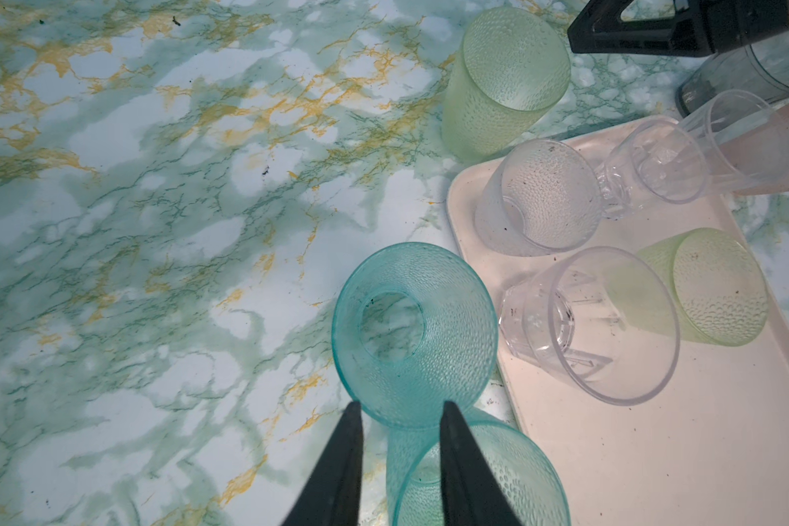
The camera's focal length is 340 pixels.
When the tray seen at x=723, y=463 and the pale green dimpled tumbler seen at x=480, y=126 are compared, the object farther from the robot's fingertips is the tray.
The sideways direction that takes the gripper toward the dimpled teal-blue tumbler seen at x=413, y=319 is right.
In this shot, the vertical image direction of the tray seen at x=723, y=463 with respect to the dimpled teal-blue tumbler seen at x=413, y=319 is down.
